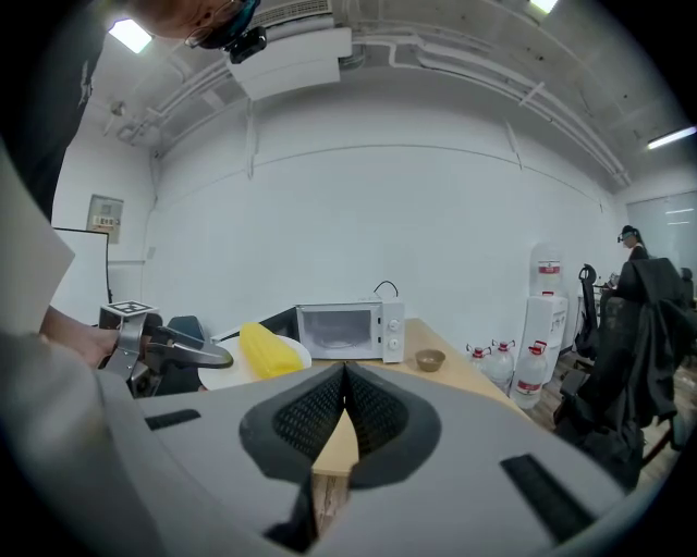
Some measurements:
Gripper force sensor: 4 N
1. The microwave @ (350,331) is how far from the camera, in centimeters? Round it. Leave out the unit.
62
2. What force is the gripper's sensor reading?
The gripper force sensor reads 4 N.
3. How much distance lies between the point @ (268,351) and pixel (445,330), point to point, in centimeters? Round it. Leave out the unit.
124
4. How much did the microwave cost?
Can't tell from the photo
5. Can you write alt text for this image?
A wide-angle gripper view of a wooden table with kitchen items against a white wall in a workspace.
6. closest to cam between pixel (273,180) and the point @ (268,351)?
point @ (268,351)
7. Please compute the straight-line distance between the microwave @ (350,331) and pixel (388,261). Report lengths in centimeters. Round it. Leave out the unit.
61
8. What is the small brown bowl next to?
The white microwave
